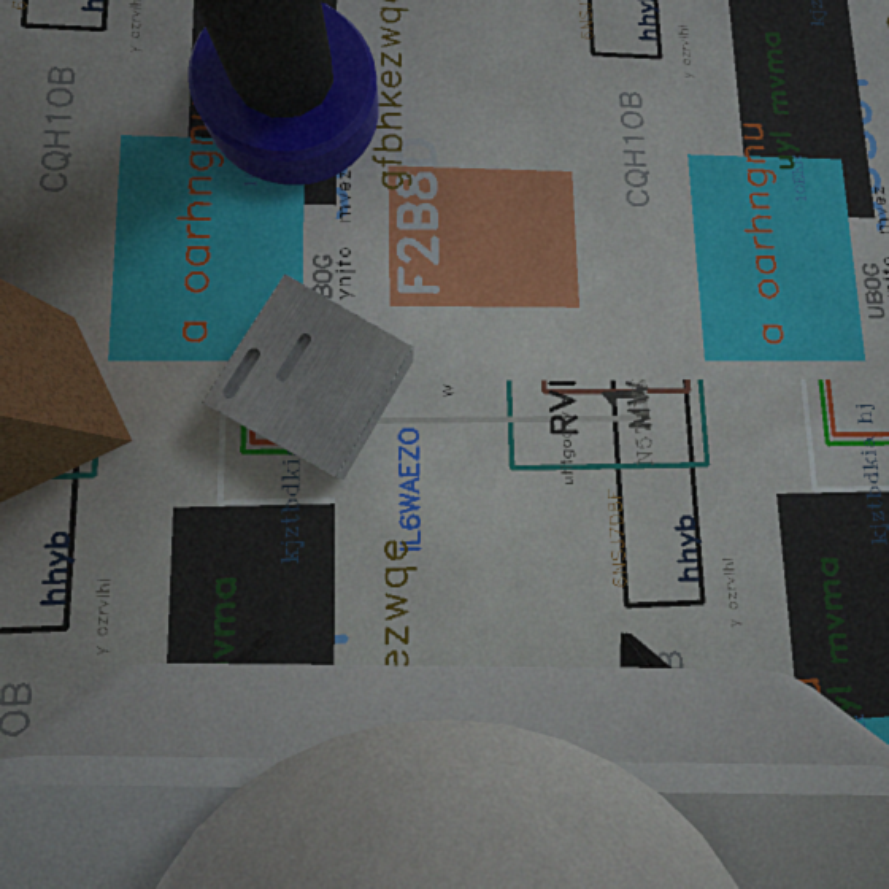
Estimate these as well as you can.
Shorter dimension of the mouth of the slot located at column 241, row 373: 0.6 centimetres
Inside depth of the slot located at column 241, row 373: 0.6 centimetres
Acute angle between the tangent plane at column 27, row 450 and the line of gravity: 0 deg
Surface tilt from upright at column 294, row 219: 90 deg
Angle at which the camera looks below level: 83 deg
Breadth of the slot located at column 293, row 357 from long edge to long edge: 0.5 centimetres
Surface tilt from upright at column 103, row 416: 0 deg
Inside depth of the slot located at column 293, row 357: 0.5 centimetres
